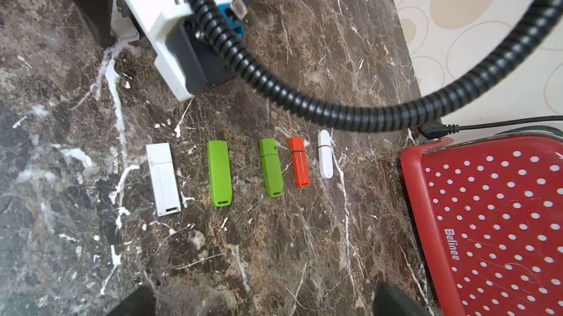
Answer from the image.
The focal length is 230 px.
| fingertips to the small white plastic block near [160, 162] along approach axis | 11 centimetres. |
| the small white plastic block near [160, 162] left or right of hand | Left. |
